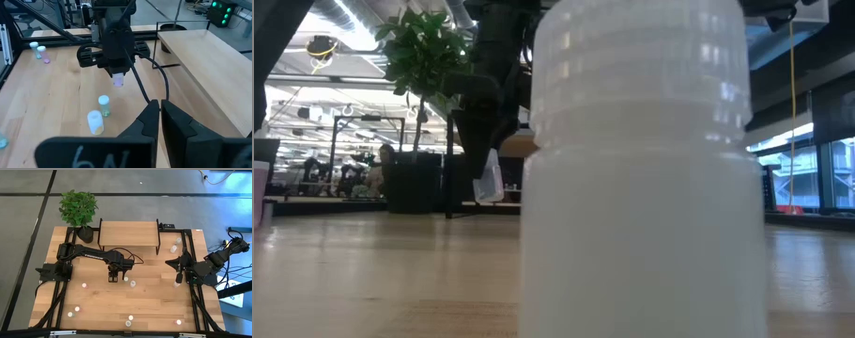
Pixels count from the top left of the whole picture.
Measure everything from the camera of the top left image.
(1) Sideways move to line up with the pink-tipped bottle at x=118, y=80, please. (in mm) Tell me briefly.
Solution: Just about 88 mm to the left.
(2) What depth does the camera see the pink-tipped bottle at x=118, y=80 at, in mm? Answer in a sentence.
Solution: It's about 451 mm away.
